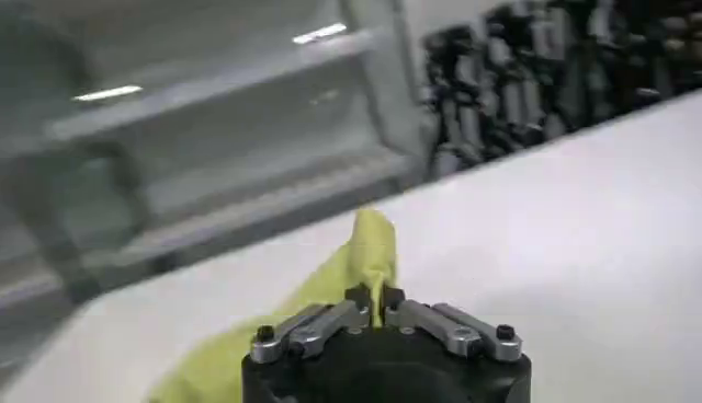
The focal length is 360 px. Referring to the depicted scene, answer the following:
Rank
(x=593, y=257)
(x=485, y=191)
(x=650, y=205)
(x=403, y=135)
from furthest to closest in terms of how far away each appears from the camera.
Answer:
1. (x=403, y=135)
2. (x=485, y=191)
3. (x=650, y=205)
4. (x=593, y=257)

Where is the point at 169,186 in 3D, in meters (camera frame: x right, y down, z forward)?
(-0.675, -0.072, 1.332)

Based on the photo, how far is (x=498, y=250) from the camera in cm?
38.8

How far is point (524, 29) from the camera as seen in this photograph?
121.2 cm

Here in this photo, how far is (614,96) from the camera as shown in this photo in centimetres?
129.1

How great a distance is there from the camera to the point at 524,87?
1262 millimetres

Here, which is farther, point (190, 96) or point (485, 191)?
point (190, 96)

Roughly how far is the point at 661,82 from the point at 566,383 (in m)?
1.549

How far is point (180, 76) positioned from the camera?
1.280 m

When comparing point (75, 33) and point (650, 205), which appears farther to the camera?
point (75, 33)

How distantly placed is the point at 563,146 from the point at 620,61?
97.2 centimetres

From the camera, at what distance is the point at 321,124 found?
1393 mm

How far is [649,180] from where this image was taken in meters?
0.434

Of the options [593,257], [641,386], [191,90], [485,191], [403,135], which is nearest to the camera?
[641,386]

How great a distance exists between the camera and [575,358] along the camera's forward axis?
240mm

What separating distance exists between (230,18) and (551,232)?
1.300m

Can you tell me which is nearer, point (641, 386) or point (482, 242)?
point (641, 386)

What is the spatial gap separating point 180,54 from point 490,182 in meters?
1.185

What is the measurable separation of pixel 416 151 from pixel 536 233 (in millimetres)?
673

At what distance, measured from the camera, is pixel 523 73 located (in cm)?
124.4

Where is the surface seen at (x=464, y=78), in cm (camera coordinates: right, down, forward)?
(35.6, -40.6, 114.4)

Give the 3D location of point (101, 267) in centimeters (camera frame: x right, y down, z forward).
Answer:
(-66.8, 16.4, 95.6)

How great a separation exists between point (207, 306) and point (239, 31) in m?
1.152
